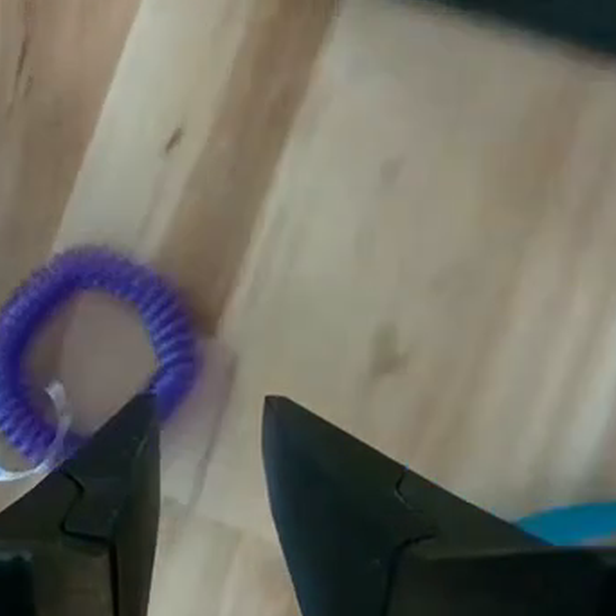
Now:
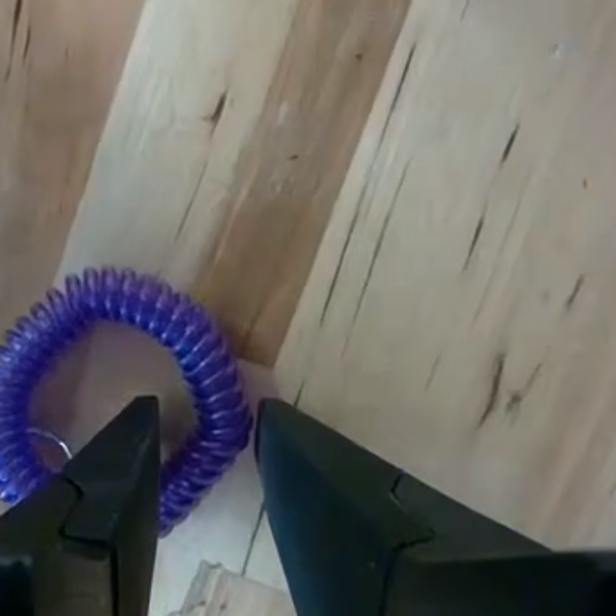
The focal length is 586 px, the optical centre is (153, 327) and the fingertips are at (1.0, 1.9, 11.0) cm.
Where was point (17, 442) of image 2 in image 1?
[15, 397]
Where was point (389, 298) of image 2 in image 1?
[305, 282]
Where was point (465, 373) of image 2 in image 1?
[363, 339]
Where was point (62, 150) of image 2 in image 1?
[52, 168]
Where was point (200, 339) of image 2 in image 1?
[162, 307]
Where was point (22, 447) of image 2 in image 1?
[21, 401]
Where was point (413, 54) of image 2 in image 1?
[316, 108]
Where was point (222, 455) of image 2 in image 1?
[176, 403]
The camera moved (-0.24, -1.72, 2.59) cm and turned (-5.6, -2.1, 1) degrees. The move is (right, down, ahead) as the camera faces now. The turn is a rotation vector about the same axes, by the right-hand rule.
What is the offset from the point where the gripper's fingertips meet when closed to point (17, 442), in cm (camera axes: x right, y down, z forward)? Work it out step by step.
In image 1: (15, 397)
Lens distortion: small
Without the rotation = (15, 397) rotated by (5.6, 2.1, -1) degrees = (39, 341)
Disparity in y = 341 - 442 = -101 px
Pixels from centre = 341 - 327 = 14 px
Depth = (focal length * move down - pixels from centre * move ahead) / disparity = (586 * (-1.72) - 14 * 2.59) / (-101) = (-1007.92 - 36.26) / (-101) = -1044.18 / (-101) = 10.3 cm
Right of the camera = (x - centre x) * depth / focal length = (17 - 153) * 10.3 / 586 = -2.4 cm
Down from the camera = (y - centre y) * depth / focal length = (442 - 327) * 10.3 / 586 = 2.0 cm
Offset = (right, down, depth) - fingertips = (-2.4, 2.0, 10.3) - (1.0, 1.9, 11.0) = (-3.4, 0.1, -0.7) cm
Between the fingers? maybe
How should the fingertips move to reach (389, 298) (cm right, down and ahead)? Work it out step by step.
In image 1: (305, 282)
Lens distortion: small
Without the rotation = (305, 282) rotated by (5.6, 2.1, -1) degrees = (329, 220)
Disparity in y = 220 - 298 = -78 px
Pixels from centre = 220 - 327 = -107 px
Depth = (focal length * move down - pixels from centre * move ahead) / disparity = (586 * (-1.72) - (-107) * 2.59) / (-78) = (-1007.92 - (-277.13)) / (-78) = -730.79 / (-78) = 9.4 cm
Right of the camera = (x - centre x) * depth / focal length = (389 - 153) * 9.4 / 586 = 3.8 cm
Down from the camera = (y - centre y) * depth / focal length = (298 - 327) * 9.4 / 586 = -0.5 cm
Offset = (right, down, depth) - fingertips = (3.8, -0.5, 9.4) - (1.0, 1.9, 11.0) = (2.8, -2.4, -1.6) cm
Between the fingers? no
